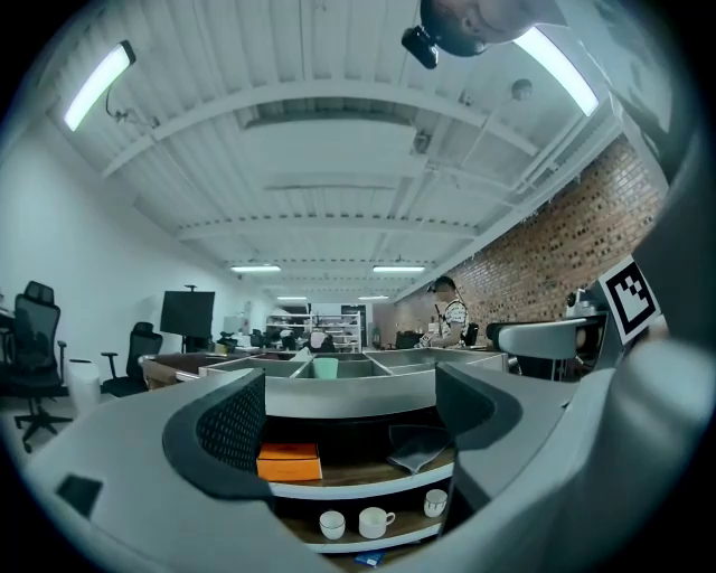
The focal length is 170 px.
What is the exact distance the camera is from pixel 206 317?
210.2 centimetres

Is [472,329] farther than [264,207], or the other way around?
[264,207]

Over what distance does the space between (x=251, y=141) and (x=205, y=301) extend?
7.850 feet

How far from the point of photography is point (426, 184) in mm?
1941

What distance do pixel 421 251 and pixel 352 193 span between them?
2.396 m

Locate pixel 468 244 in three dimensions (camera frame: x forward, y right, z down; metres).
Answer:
(3.148, 2.368, -0.844)

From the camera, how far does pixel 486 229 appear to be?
2.589 meters

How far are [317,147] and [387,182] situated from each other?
80.2 cm

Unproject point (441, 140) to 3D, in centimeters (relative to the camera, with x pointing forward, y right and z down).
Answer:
(132.2, 88.1, -149.2)

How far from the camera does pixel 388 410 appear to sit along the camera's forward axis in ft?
0.968

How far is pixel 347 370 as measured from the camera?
516 millimetres

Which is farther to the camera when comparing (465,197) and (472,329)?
(465,197)

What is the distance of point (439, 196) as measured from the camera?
215.5 cm

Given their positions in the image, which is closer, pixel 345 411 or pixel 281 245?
pixel 345 411

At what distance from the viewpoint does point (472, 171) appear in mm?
1483

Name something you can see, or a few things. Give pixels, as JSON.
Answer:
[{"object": "dark cloth", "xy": [420, 447]}, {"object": "orange box", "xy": [289, 462]}]

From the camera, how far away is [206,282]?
3.221 metres

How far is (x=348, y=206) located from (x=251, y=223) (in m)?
1.647
